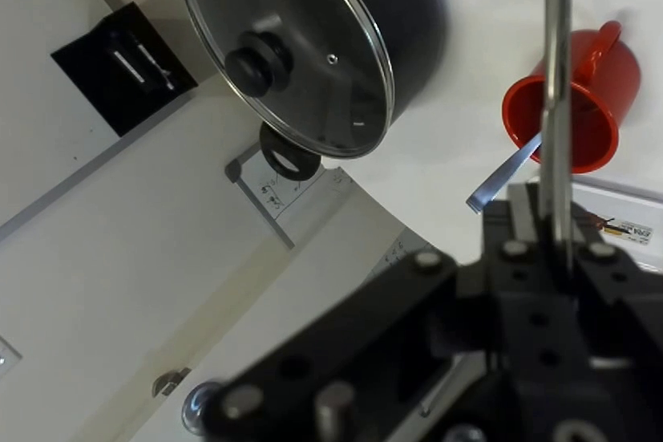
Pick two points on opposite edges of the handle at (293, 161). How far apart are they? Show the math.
Real size: about 7.4 cm
Opposite edges: (259, 140), (314, 174)
Apparent size = sqrt((314 - 259)^2 + (174 - 140)^2) = 65 px
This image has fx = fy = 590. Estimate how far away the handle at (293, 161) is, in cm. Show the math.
Depth = focal length * real size / apparent size = 590 * 7.4 / 65 = 67.2 cm
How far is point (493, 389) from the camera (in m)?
0.092
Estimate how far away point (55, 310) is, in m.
1.110
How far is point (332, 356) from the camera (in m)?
0.093
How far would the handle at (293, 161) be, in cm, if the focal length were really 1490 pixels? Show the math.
Depth = focal length * real size / apparent size = 1490 * 7.4 / 65 = 169.6 cm
